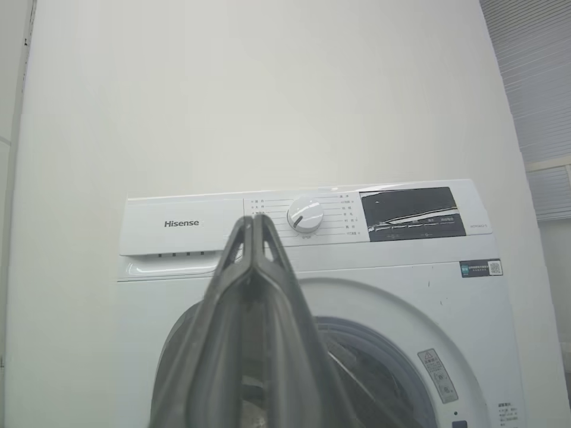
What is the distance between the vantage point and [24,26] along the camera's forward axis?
112.6 cm

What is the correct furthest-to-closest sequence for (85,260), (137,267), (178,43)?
(178,43) > (85,260) > (137,267)

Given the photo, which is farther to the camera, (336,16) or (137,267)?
(336,16)

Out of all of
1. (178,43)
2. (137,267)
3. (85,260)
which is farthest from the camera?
(178,43)

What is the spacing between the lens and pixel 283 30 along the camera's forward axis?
121.3cm

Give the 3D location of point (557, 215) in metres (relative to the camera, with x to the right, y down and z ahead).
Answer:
(1.378, 0.007, 1.555)

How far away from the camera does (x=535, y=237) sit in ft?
3.780

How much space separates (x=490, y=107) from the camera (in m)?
1.231

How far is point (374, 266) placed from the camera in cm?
46.9

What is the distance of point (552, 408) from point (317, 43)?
1.616m

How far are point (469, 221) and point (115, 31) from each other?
1466 millimetres

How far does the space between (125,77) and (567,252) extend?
2225 millimetres

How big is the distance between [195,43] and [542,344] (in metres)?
1.758

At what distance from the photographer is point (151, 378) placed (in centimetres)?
41.3

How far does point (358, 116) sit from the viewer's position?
3.848 feet

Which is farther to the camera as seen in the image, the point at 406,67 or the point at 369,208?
the point at 406,67

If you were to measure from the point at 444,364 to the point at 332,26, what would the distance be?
1285 mm

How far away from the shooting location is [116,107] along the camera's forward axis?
1101 mm

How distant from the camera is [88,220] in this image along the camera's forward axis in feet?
3.331

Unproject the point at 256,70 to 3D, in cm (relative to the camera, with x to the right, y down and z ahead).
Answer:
(-11.9, -58.7, 117.2)

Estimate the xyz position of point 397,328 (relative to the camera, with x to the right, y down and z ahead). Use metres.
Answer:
(0.170, 0.176, 0.468)

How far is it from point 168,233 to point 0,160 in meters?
1.024

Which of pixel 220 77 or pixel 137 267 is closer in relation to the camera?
pixel 137 267
